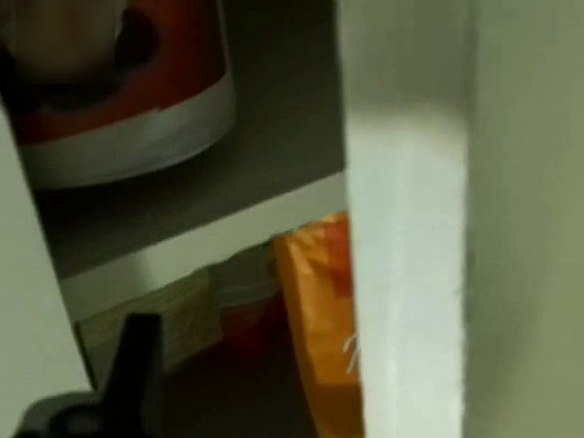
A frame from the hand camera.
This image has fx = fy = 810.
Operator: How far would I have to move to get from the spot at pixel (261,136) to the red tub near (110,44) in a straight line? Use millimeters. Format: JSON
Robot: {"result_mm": 118}
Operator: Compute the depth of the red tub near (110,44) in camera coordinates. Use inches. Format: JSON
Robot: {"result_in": 12.2}
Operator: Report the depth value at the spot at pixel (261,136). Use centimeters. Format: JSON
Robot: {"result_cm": 41.1}
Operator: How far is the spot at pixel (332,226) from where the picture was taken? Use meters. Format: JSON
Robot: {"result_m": 0.395}
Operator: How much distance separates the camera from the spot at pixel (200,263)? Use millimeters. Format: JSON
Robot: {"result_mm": 353}
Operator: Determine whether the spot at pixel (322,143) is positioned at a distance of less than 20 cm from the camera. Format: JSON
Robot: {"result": false}
